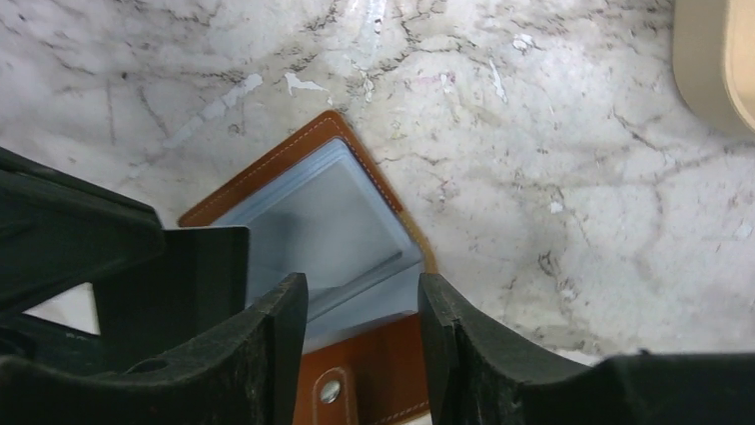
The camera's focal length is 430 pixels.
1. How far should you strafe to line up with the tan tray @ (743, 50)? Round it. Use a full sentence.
Measured left/right from the fingertips, the tan tray @ (743, 50) sits 0.15 m to the right.
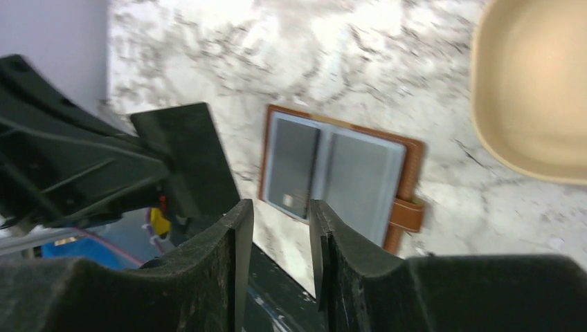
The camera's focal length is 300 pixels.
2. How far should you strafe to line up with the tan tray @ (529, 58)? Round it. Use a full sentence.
Measured left/right from the fingertips, the tan tray @ (529, 58) sits 0.14 m to the right.
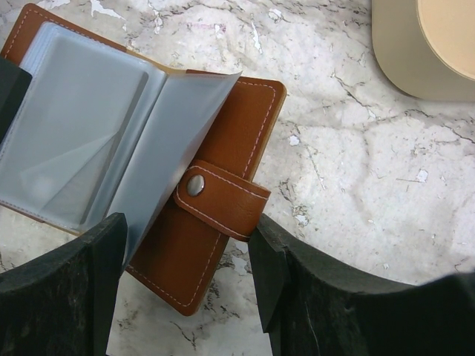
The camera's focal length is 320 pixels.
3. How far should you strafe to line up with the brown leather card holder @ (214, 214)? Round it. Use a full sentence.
Measured left/right from the fingertips, the brown leather card holder sits 0.01 m to the right.
